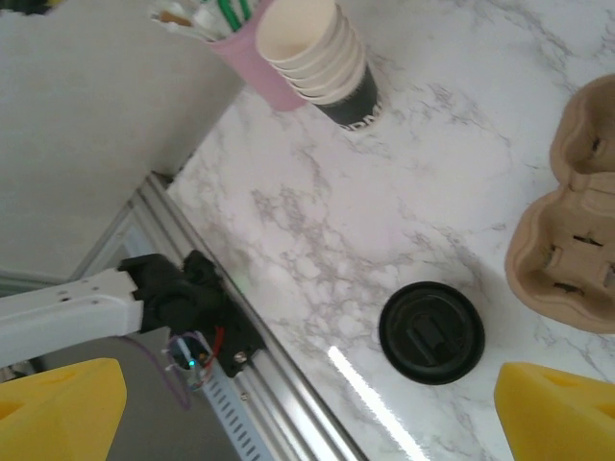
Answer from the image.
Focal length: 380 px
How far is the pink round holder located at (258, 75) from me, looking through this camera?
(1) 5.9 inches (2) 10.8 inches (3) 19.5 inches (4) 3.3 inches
3
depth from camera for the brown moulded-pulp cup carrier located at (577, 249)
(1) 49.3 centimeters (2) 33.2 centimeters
2
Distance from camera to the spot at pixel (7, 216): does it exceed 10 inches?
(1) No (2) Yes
2
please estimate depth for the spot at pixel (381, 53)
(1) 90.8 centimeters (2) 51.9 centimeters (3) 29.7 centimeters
2
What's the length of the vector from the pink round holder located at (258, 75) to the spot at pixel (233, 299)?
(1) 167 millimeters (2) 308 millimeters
2
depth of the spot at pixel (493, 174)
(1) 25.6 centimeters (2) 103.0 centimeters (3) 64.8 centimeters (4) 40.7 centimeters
4
